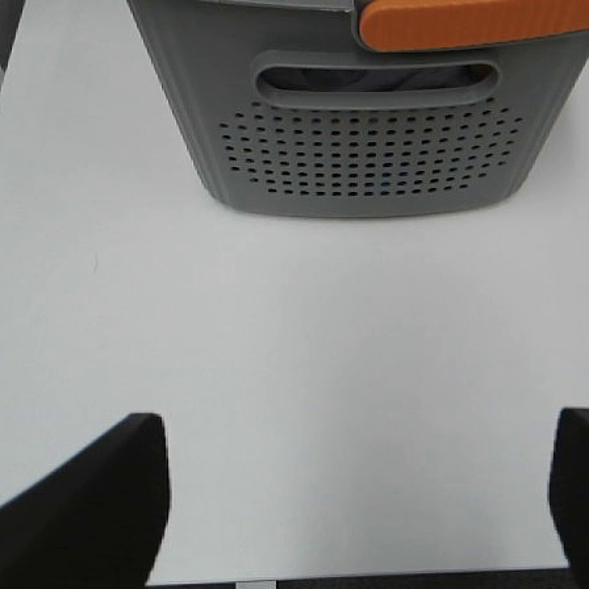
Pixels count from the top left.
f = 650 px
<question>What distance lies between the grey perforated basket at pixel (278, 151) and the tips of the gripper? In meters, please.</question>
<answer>0.281 m</answer>
